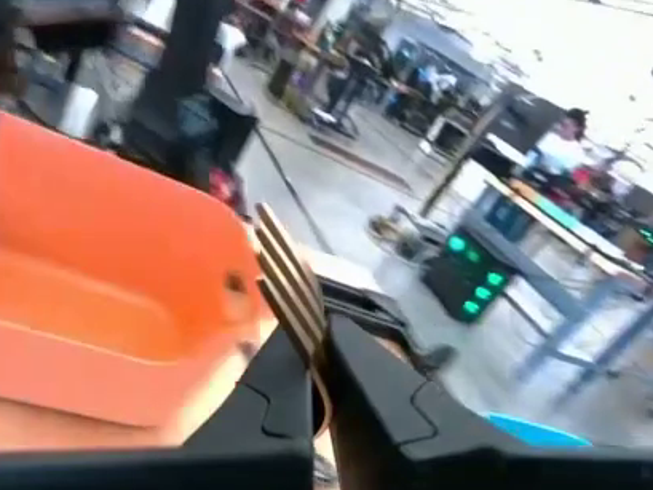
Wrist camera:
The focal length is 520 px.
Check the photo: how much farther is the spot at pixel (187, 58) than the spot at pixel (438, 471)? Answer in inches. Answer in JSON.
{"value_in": 15.5}
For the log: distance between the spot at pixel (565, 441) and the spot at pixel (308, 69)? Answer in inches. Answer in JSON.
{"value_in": 191.3}
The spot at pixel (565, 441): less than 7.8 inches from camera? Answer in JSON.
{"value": false}
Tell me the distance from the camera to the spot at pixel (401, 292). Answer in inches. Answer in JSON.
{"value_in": 124.0}
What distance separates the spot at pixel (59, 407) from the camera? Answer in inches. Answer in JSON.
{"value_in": 12.4}
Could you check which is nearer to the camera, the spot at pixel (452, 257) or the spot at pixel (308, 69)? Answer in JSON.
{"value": "spot at pixel (452, 257)"}
